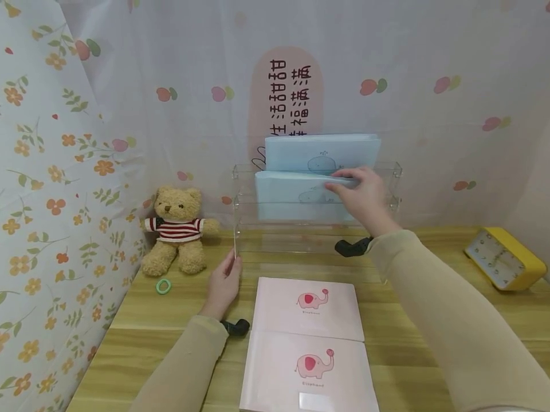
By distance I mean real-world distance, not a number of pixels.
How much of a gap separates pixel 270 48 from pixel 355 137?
0.815 ft

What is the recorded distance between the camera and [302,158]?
580 mm

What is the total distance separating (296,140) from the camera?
0.559m

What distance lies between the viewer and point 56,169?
452 millimetres

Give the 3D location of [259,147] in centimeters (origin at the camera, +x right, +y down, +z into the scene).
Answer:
(-3.8, -15.3, 63.9)

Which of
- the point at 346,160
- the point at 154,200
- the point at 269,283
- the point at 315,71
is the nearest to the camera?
the point at 315,71

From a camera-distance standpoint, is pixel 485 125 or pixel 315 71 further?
pixel 485 125

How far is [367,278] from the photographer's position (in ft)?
2.238

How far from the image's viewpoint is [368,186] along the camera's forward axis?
505 millimetres

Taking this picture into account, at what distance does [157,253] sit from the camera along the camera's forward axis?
27.29 inches

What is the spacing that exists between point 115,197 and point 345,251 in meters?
0.524

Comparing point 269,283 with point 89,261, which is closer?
point 89,261

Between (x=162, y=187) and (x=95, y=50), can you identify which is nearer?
(x=95, y=50)

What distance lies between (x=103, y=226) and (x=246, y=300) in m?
0.383

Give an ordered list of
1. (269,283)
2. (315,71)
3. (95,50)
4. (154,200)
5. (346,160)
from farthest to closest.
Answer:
1. (154,200)
2. (269,283)
3. (346,160)
4. (315,71)
5. (95,50)

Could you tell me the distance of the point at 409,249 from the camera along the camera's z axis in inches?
16.51

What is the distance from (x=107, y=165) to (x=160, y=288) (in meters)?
0.350

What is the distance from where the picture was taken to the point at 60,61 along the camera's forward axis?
422 mm

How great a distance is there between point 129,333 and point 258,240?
0.401 meters

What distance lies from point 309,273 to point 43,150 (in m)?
0.626

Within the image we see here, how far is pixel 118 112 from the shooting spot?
0.503m

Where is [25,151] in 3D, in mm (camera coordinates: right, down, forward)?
(-395, -95, 389)

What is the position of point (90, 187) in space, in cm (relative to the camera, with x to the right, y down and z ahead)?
(-39.8, -4.4, 54.4)
